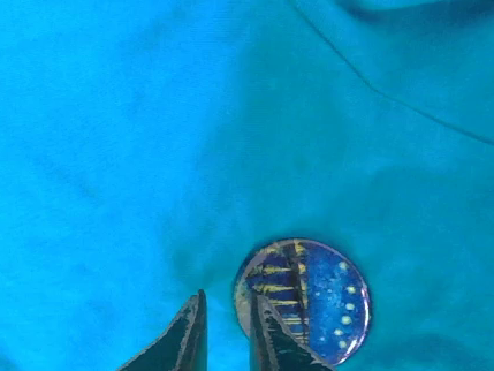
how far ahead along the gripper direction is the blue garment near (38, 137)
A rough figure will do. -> 2 inches in the pointing direction.
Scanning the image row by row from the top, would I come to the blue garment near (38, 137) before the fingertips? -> Yes.
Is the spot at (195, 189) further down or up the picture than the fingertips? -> The spot at (195, 189) is further up in the picture.
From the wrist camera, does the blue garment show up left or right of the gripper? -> Confirmed: left.
